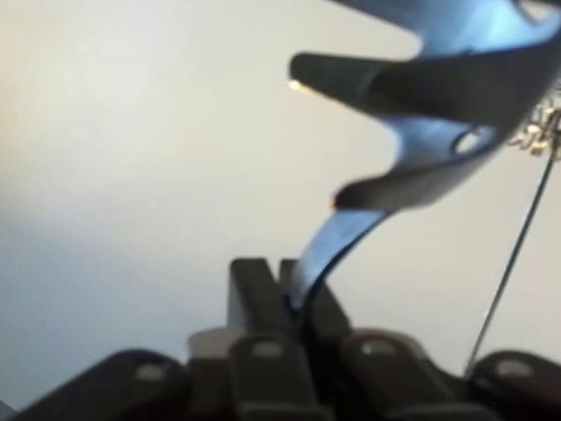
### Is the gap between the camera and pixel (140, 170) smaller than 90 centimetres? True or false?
true

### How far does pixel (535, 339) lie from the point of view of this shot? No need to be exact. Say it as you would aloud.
fifty-four centimetres

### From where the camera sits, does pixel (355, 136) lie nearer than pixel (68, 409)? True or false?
false

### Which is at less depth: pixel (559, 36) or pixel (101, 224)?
pixel (559, 36)

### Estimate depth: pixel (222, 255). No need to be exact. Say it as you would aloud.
sixty-two centimetres

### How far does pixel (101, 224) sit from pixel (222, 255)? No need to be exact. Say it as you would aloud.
twelve centimetres

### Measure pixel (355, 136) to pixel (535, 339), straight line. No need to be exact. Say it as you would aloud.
seventeen centimetres

